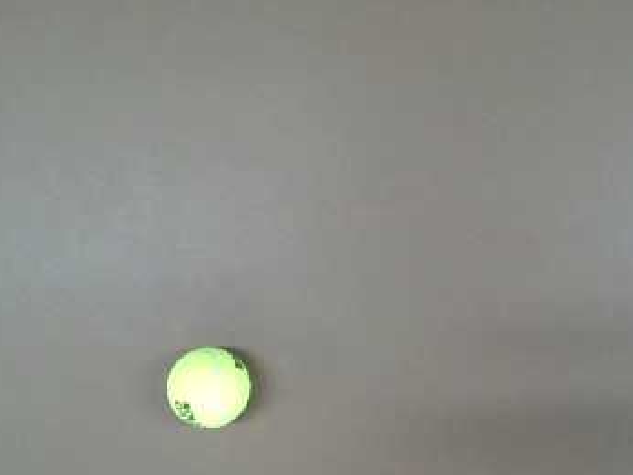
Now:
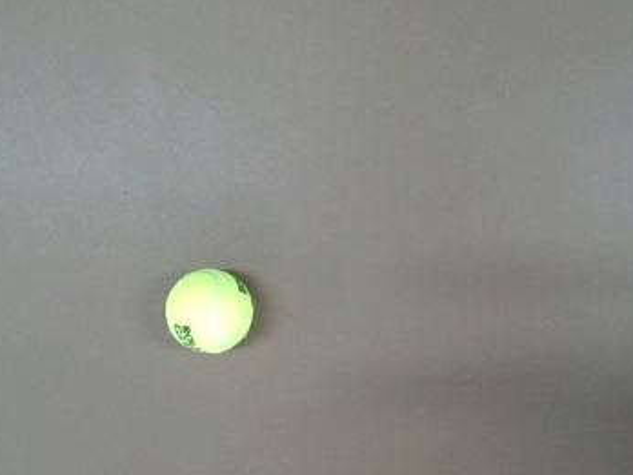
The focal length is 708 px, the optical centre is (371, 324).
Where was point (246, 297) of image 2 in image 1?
[243, 373]
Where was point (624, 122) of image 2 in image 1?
[598, 189]
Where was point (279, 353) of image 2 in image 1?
[278, 425]
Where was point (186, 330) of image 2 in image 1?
[186, 406]
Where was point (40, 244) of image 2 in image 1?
[51, 331]
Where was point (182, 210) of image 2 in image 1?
[182, 293]
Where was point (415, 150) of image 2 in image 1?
[399, 225]
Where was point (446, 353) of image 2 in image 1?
[440, 418]
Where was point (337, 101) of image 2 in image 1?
[323, 184]
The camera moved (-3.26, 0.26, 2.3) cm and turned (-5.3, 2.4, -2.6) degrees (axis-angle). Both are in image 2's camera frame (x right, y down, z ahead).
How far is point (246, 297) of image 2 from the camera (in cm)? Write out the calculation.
In image 1: (243, 373)
Lens distortion: small
Corrected for the turn = (243, 373) rotated by (5.3, -2.4, 2.6) degrees = (212, 301)
Disparity in x = 212 − 246 = -34 px
Pixels from centre = 212 − 371 = -159 px
Depth = (focal length × move right − pixels from centre × move ahead) / disparity = (708 × (-3.26) − (-159) × 2.3) / (-34) = (-2308.08 − (-365.7)) / (-34) = -1942.38 / (-34) = 57.1 cm
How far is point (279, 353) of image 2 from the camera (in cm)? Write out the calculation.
In image 1: (278, 425)
Lens distortion: small
Corrected for the turn = (278, 425) rotated by (5.3, -2.4, 2.6) degrees = (246, 354)
Disparity in x = 246 − 279 = -33 px
Pixels from centre = 246 − 371 = -125 px
Depth = (focal length × move right − pixels from centre × move ahead) / disparity = (708 × (-3.26) − (-125) × 2.3) / (-33) = (-2308.08 − (-287.5)) / (-33) = -2020.58 / (-33) = 61.2 cm
